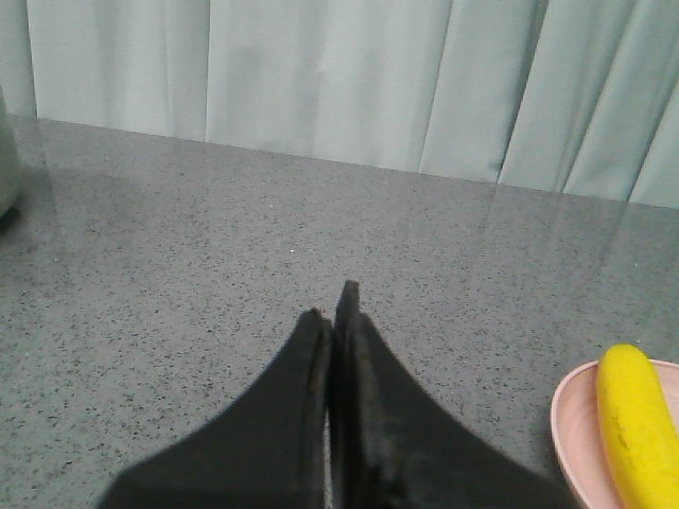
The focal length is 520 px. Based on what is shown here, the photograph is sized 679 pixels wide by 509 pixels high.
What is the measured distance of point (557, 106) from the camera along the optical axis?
708 millimetres

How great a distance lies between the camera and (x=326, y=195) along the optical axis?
65.9 centimetres

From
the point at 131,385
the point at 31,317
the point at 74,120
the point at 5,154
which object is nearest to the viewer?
the point at 131,385

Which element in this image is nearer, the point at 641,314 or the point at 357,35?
the point at 641,314

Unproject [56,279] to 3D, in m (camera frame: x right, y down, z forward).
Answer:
(-0.239, 0.041, 0.441)

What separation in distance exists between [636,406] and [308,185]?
460mm

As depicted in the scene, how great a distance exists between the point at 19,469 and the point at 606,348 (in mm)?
429

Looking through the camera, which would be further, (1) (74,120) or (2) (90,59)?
(1) (74,120)

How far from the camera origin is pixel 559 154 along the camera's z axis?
741 mm

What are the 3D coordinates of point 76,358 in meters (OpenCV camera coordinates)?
(-0.182, 0.088, 0.362)

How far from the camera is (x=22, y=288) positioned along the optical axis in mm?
425

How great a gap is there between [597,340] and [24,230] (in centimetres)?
53.5

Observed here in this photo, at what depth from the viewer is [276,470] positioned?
0.193 feet

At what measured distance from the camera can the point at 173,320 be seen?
409 millimetres

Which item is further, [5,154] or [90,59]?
[90,59]

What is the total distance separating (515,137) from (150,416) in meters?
0.598

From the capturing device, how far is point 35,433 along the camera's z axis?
12.05 inches

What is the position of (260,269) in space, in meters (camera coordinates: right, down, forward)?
(-0.075, 0.036, 0.488)

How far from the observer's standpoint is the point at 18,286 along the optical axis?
1.400 feet

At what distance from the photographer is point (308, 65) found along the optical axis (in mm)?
719

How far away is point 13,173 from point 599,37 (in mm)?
692

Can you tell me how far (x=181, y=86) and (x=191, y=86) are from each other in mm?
14

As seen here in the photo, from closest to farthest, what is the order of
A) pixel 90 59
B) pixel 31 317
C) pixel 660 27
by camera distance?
pixel 31 317 < pixel 660 27 < pixel 90 59
